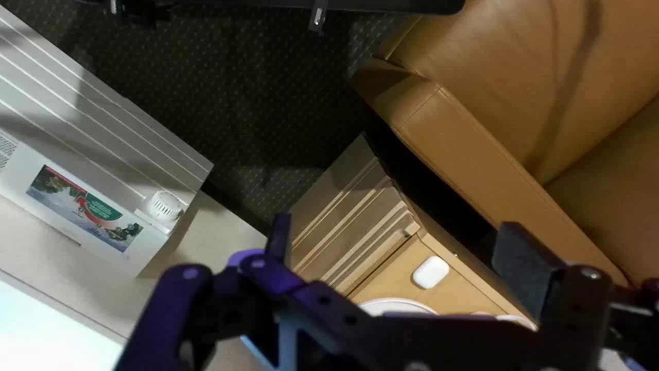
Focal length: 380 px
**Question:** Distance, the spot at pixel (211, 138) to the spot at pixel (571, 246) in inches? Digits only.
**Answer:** 44.2

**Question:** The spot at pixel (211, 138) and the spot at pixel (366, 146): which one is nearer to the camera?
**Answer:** spot at pixel (366, 146)

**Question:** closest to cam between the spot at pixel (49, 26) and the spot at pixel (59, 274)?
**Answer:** spot at pixel (59, 274)

